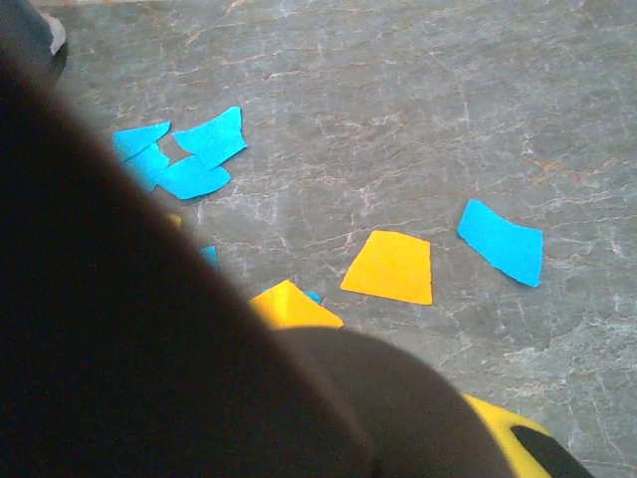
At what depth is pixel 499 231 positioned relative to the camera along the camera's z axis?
29.7cm

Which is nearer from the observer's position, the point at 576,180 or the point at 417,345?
the point at 417,345

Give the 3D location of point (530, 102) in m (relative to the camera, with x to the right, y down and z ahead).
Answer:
(0.189, -0.122, 0.351)

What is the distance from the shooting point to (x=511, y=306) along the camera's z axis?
0.270 metres

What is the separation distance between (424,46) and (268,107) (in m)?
0.177

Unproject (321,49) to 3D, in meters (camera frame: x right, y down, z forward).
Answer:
(-0.001, -0.206, 0.429)

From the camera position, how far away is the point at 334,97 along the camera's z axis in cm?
39.1

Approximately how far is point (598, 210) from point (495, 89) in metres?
0.147

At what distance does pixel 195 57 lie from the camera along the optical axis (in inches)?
17.93

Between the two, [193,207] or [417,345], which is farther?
[193,207]

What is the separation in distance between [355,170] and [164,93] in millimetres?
247

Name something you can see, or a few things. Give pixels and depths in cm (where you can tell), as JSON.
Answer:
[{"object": "blue scrap", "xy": [503, 242], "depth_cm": 29.2}, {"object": "dark brush", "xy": [149, 329]}, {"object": "orange scrap", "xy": [390, 267], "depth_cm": 29.7}]

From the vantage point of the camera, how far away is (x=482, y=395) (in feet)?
0.809

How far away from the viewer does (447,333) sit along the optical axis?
268 mm

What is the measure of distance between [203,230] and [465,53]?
1.027 feet

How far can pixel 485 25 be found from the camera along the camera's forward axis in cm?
40.8

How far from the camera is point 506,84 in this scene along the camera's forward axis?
366 millimetres

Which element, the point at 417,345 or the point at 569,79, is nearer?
the point at 417,345
